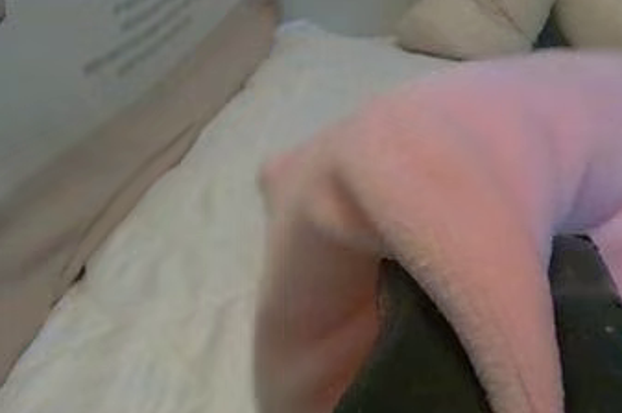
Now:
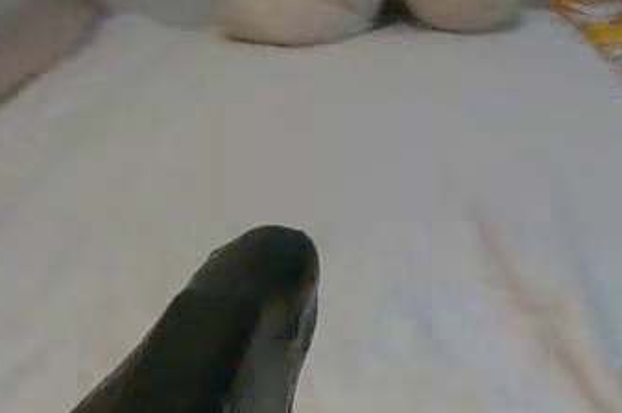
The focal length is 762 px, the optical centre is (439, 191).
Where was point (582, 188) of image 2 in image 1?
out of view
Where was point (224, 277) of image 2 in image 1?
on the gripper
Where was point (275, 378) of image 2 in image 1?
on the gripper
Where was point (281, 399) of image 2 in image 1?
on the gripper
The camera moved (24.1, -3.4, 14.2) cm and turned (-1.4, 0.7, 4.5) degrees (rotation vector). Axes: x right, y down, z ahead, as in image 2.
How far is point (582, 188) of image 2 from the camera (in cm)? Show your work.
Match in image 1: out of view, so can't triangulate
Estimated depth ≈ 67.7 cm
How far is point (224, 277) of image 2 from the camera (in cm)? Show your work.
Match in image 1: it moves with the camera, so can't triangulate
Estimated depth ≈ 8.9 cm
